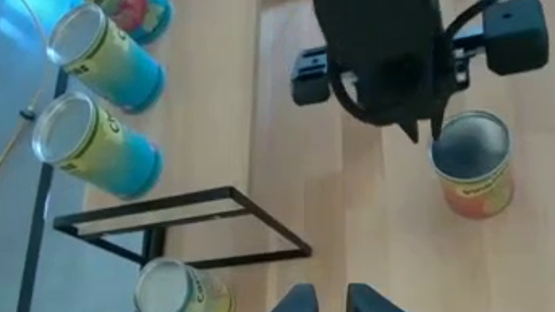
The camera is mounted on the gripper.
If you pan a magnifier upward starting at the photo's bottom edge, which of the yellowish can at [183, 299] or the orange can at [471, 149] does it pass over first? the yellowish can
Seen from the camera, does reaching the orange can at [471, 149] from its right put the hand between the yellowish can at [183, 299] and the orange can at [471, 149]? no
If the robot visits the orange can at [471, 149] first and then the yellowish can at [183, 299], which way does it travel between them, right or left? left
